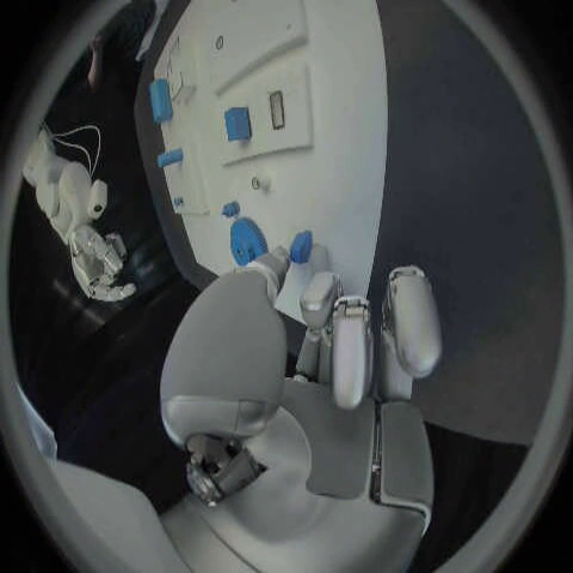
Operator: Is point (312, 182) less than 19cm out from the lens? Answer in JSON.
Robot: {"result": true}
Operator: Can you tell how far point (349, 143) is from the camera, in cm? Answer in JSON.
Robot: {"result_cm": 9.0}
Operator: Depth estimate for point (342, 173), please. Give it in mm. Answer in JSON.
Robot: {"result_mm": 104}
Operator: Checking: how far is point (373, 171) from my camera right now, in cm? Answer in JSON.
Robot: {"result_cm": 9.2}
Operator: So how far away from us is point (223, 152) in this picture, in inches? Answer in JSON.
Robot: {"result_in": 5.8}
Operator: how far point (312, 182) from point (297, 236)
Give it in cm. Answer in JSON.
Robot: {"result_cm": 3.9}
